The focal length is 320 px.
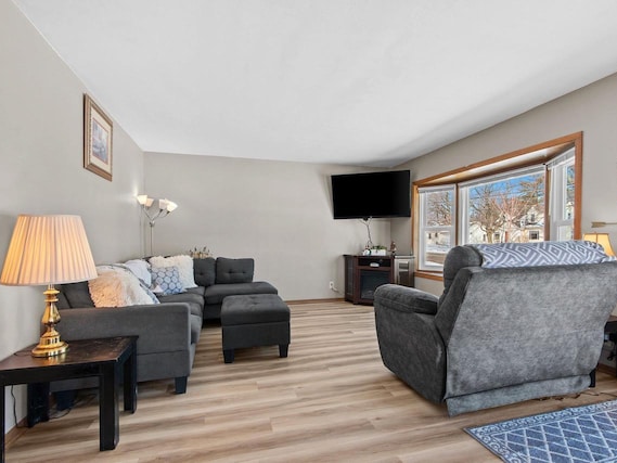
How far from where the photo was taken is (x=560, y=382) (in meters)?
2.10

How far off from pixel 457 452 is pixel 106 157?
12.3 ft

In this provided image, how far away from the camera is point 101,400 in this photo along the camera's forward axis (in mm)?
1691

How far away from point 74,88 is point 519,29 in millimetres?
3253

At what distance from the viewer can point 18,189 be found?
1920 mm

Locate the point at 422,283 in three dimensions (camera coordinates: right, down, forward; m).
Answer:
(1.83, 0.83, 5.11)

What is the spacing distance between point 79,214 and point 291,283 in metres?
3.41

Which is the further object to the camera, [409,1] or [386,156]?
[386,156]

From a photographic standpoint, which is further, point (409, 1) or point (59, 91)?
point (59, 91)

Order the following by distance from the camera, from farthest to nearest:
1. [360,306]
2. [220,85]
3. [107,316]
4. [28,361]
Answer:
[360,306], [220,85], [107,316], [28,361]

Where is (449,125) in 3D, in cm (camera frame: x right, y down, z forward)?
(166, -125, 374)

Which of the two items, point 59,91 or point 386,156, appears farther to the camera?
point 386,156

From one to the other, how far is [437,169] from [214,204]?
3.52m

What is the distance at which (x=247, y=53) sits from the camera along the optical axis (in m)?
2.34

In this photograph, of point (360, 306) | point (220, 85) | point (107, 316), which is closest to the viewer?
point (107, 316)

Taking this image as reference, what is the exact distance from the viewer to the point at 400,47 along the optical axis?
222 centimetres

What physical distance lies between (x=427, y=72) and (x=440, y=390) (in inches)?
90.9

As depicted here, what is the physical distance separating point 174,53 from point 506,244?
2.58 meters

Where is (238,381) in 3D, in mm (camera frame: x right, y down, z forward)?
(-543, 1161, 2538)

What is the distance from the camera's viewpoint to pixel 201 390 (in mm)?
2373

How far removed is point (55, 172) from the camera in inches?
91.5

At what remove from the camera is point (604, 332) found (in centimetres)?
226

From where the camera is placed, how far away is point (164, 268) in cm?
386
